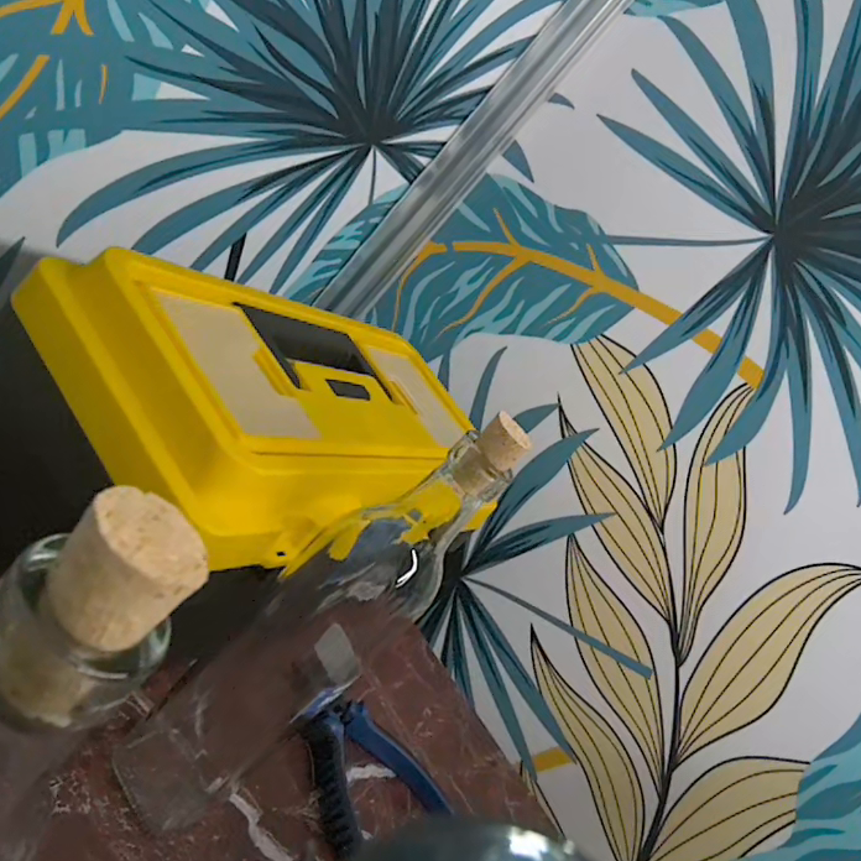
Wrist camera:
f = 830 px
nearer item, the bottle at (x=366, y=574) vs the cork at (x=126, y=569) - The cork.
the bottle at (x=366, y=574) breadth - 55 millimetres.
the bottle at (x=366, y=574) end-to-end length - 278 millimetres.
